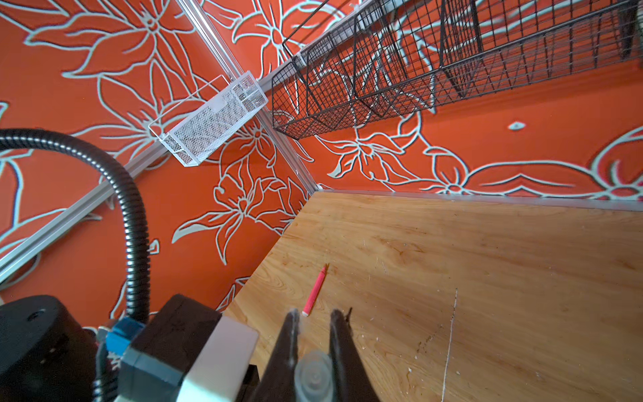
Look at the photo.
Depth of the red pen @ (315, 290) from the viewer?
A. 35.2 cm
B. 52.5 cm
B
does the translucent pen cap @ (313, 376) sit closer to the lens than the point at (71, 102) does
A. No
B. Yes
B
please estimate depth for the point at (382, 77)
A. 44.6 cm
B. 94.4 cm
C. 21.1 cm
A
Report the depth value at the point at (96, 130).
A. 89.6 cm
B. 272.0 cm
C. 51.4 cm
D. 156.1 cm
C
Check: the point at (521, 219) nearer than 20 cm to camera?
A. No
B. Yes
A
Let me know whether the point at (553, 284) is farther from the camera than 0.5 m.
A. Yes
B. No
B
